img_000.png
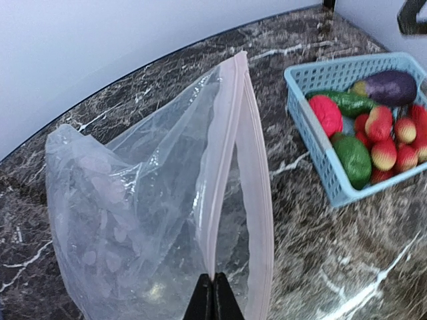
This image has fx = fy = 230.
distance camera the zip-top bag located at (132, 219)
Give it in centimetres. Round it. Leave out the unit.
32
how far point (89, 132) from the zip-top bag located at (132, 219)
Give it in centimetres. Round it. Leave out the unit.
23
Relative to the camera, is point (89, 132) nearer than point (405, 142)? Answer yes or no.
no
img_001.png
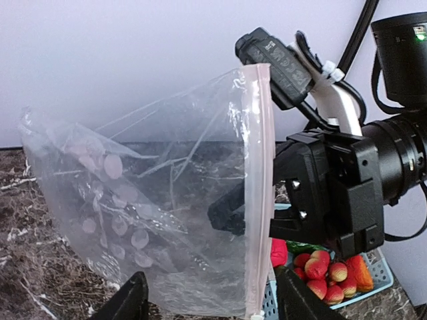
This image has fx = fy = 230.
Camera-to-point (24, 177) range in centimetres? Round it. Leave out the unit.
38
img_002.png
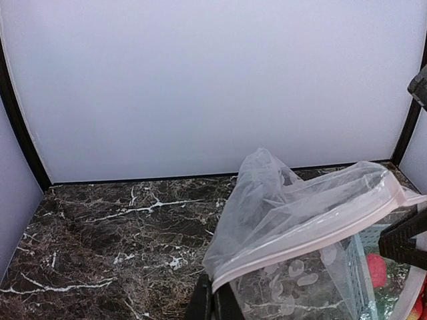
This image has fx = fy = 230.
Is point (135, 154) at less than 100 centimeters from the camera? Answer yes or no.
yes
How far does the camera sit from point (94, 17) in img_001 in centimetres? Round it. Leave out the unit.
35
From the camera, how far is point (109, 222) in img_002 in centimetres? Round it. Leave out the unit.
47
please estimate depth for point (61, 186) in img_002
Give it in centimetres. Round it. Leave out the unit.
57
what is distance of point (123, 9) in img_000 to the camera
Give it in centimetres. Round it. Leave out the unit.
39
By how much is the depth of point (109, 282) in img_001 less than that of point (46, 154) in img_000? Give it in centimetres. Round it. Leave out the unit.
13
